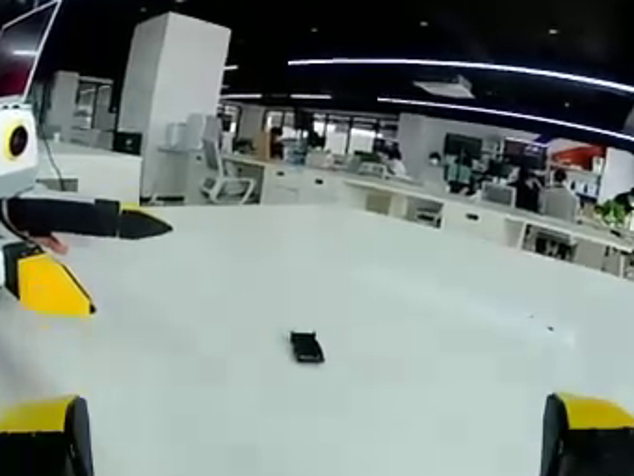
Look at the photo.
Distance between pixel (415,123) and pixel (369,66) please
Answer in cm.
Just about 98.3 centimeters.
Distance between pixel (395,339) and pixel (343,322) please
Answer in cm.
Just about 5.1 centimeters.
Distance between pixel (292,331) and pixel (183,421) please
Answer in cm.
Just about 14.2 centimeters.
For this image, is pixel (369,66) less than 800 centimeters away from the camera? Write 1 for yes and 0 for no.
1
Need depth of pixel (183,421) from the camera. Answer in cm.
That's 18.5 centimeters.
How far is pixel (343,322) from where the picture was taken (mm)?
Roughly 350 millimeters from the viewpoint.
